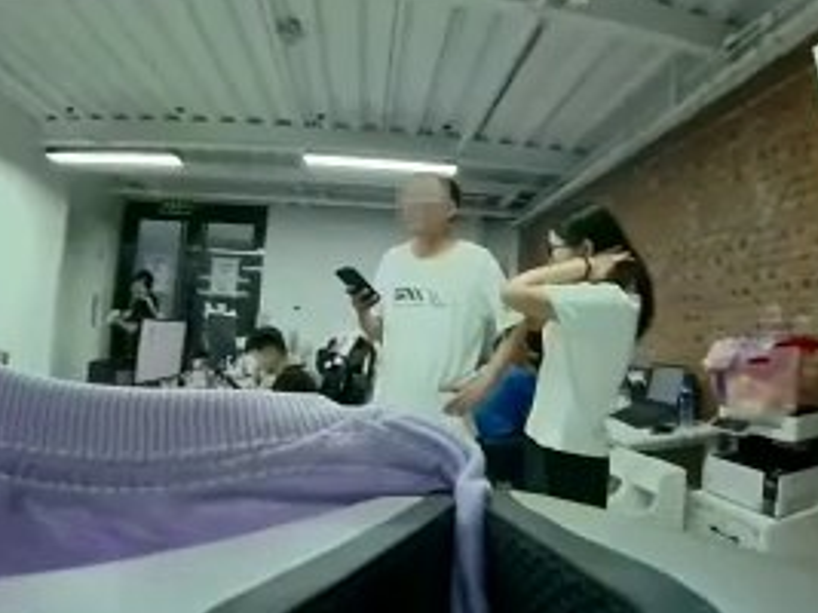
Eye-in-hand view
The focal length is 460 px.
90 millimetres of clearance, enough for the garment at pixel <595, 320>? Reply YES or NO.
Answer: NO
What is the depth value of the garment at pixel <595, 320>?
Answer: 1121 millimetres
